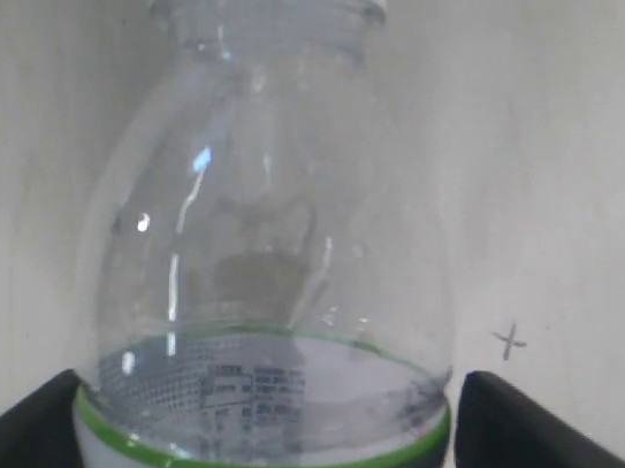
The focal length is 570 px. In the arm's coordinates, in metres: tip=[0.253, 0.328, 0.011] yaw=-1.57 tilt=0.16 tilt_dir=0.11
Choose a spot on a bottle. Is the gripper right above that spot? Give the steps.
Bottle: pixel (297, 219)
Where the gripper would land: (284, 412)
Offset right in the picture: about 0.002 m
Offset up in the picture: about 0.037 m
Picture right, in the arm's axes = (cos(yaw), sin(yaw)) = (cos(-1.57), sin(-1.57)) = (0.001, -1.000)
Picture up, in the arm's axes = (-sin(yaw), cos(yaw)) = (1.000, 0.001)
Move = offset right * picture right + offset up * picture up = 0.002 * (0.001, -1.000) + 0.037 * (1.000, 0.001) = (0.037, -0.002) m
New position = tip + move = (0.253, 0.328) + (0.037, -0.002) = (0.290, 0.326) m
Length of the move = sqrt(0.037^2 + (-0.002)^2) = 0.037 m
Lined up (within 0.02 m)? 0.037 >= 0.02, so no
